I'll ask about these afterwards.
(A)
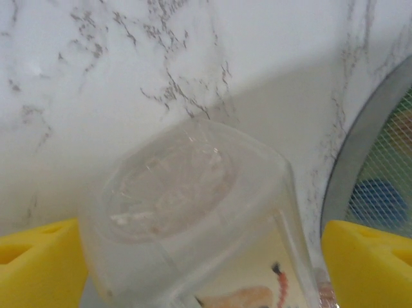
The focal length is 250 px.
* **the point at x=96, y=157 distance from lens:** 0.09 metres
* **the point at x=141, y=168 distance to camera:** 0.10 metres
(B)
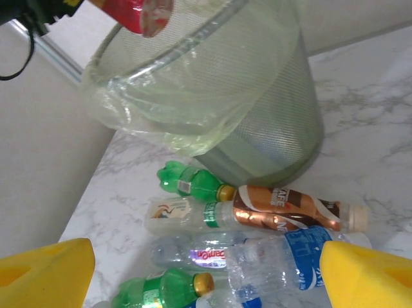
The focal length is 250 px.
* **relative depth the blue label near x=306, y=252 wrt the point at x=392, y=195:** -0.05 metres
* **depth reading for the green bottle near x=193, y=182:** 0.43 metres
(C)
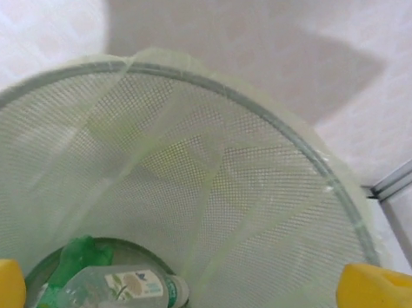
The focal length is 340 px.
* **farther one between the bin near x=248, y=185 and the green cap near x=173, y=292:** The green cap
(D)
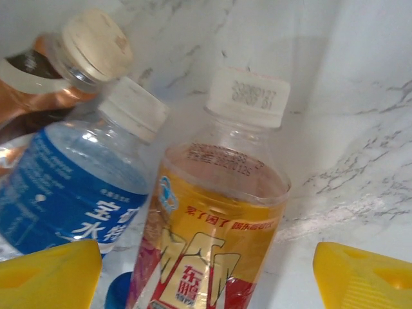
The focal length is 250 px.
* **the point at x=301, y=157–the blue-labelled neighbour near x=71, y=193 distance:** 0.11 metres
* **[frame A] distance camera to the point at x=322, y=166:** 0.17 metres
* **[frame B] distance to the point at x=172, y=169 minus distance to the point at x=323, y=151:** 0.08 metres
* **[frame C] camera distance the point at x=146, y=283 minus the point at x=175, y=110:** 0.08 metres
